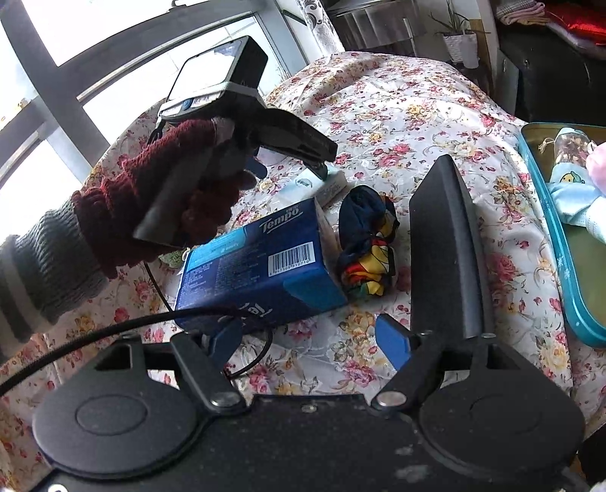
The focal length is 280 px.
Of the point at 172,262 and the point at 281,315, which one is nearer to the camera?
the point at 281,315

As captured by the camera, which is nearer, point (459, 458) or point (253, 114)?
point (459, 458)

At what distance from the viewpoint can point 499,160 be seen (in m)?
0.27

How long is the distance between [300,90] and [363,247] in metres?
0.52

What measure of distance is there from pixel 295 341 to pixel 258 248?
0.279ft

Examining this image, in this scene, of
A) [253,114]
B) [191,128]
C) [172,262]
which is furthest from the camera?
[172,262]

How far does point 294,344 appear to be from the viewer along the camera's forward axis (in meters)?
0.23

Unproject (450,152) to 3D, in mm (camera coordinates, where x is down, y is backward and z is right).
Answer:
(-119, -303, 171)

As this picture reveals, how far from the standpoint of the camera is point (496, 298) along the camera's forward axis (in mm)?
181

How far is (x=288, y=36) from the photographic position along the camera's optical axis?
1.07 metres

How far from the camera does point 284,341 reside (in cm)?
23.7

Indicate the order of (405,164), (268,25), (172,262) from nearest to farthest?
(405,164) → (172,262) → (268,25)

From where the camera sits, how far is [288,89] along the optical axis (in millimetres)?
617

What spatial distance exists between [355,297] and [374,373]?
0.07 m

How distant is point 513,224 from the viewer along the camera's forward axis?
0.662 ft

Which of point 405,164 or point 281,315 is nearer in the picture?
point 281,315

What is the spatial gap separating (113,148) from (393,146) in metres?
0.43

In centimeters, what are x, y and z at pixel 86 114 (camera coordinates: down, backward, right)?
(-27.0, -38.3, -44.9)

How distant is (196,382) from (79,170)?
2.035 feet

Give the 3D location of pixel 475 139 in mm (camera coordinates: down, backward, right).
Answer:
(-143, -302, 213)

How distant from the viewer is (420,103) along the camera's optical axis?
1.266ft

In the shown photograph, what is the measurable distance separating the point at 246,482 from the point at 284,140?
23.3 cm

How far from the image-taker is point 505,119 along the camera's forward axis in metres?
0.33
